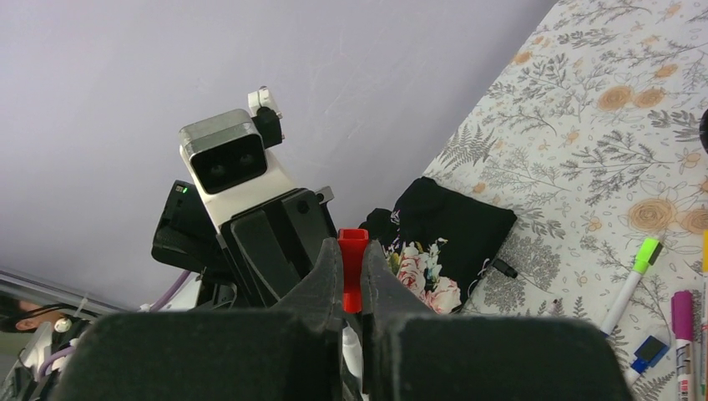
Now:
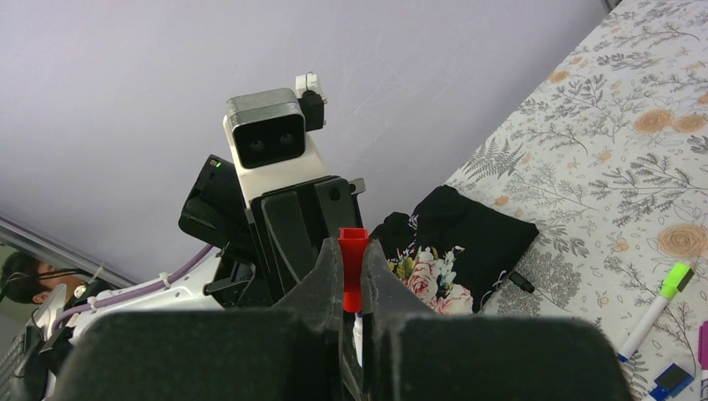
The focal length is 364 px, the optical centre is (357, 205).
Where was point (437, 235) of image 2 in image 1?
[420, 228]
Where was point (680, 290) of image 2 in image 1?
[651, 263]
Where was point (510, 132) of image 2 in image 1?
[481, 118]
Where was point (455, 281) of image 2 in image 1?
[441, 274]
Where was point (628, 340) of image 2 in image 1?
[608, 316]
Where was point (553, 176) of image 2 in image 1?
[526, 160]
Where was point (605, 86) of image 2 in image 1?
[568, 65]
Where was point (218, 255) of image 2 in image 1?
[198, 278]
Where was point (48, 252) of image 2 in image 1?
[27, 291]
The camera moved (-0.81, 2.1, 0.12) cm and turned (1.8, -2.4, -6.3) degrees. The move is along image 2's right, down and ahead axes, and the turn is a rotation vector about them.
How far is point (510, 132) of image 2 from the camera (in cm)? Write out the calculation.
Match in image 1: (481, 118)
Lens distortion: small
Corrected for the turn = (481, 118) rotated by (-1.8, 2.4, 6.3) degrees = (506, 144)
Parallax in y = 144 - 132 = 12 px
Pixels from centre = 144 - 205 = -61 px
Depth = (focal length * move down - pixels from centre * move ahead) / parallax = (364 * 2.1 - (-61) * 0.12) / 12 = (764.4 - (-7.32)) / 12 = 771.72 / 12 = 64.3 cm
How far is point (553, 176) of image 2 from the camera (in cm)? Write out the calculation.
Match in image 1: (526, 160)
Lens distortion: small
Corrected for the turn = (526, 160) rotated by (-1.8, 2.4, 6.3) degrees = (548, 191)
Parallax in y = 191 - 176 = 15 px
Pixels from centre = 191 - 205 = -14 px
Depth = (focal length * move down - pixels from centre * move ahead) / parallax = (364 * 2.1 - (-14) * 0.12) / 15 = (764.4 - (-1.68)) / 15 = 766.08 / 15 = 51.1 cm
